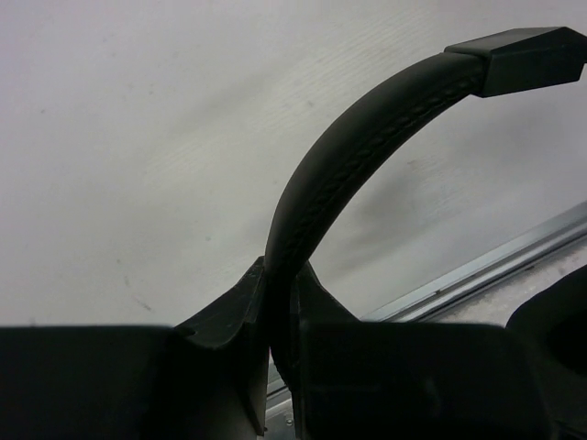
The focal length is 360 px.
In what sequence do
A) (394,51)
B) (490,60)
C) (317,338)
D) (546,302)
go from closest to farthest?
(317,338) < (490,60) < (546,302) < (394,51)

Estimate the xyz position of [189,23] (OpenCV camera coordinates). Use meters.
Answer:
(-0.094, -0.178, 0.313)

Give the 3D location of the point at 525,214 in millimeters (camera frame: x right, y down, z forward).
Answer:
(225, -10, 348)

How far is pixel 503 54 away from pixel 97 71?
0.343 metres

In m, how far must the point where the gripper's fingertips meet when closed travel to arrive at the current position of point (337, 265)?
0.213

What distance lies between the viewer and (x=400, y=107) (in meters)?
0.086

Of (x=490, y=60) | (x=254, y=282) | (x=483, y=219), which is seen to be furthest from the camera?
(x=483, y=219)

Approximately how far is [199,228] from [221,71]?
0.147 m

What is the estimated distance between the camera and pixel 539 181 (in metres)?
0.342

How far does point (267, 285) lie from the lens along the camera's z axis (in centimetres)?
10.8

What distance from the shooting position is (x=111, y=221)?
34.6cm

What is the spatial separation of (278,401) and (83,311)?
223 millimetres

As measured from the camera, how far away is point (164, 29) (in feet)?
1.029

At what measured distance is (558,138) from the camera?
335 millimetres

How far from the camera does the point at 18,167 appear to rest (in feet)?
1.098

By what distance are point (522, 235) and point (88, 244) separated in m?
0.429

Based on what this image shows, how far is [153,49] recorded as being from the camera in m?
0.316

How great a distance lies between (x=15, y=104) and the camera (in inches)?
12.74

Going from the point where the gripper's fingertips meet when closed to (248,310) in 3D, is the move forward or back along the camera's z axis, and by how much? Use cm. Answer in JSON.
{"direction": "back", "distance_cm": 5.9}

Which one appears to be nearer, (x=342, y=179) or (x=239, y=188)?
(x=342, y=179)

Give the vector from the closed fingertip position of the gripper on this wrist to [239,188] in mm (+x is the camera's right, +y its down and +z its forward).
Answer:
(-47, -51, 191)

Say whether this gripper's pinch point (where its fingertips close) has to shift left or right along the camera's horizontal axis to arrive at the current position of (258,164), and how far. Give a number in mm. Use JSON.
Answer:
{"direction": "left", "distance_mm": 30}

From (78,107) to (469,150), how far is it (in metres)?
0.365

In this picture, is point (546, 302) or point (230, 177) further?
point (230, 177)

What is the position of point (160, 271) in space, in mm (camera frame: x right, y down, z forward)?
(-135, 47, 356)

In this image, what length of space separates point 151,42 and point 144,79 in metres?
0.032
